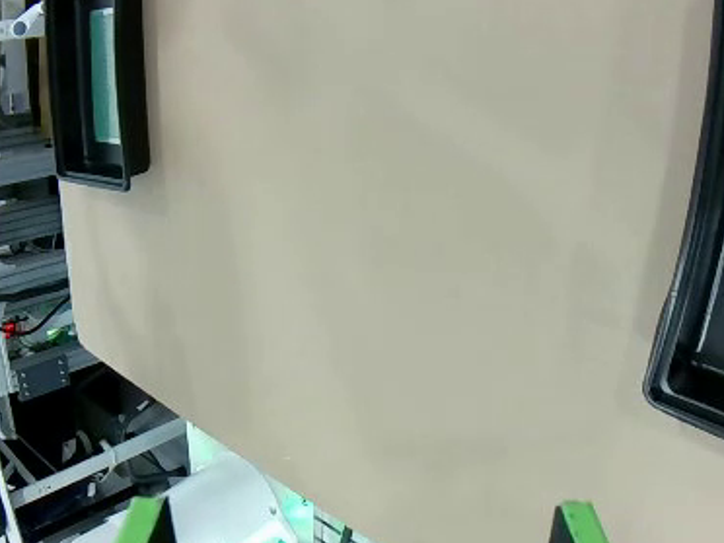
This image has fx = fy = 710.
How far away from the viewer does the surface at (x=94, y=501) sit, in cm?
240.7 centimeters.

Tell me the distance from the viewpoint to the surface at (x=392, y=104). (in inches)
14.5 inches.

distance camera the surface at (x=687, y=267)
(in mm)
247 millimeters.

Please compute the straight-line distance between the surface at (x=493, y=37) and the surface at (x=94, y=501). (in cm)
254.5 centimeters.

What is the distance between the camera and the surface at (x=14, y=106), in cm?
199.9 centimeters.

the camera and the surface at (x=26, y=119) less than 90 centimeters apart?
Nope.

